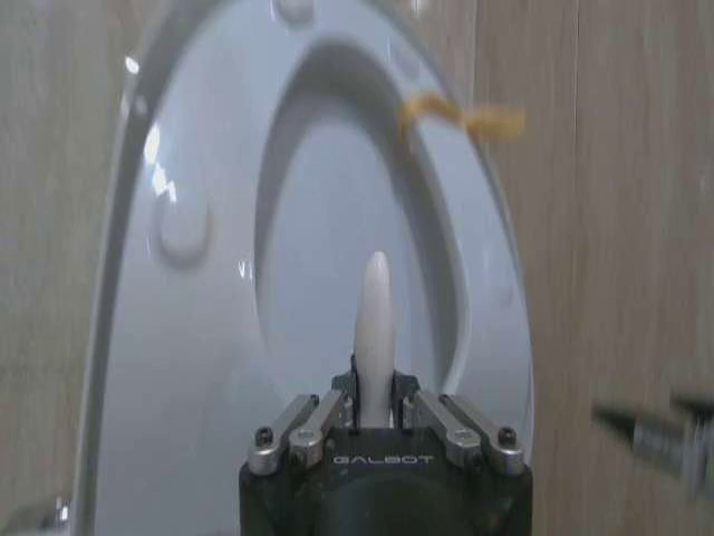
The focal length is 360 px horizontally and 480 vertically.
- pixel of the lid: (190, 335)
- depth at the spot at pixel (600, 67): 65.5 cm
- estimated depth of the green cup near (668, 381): Not visible
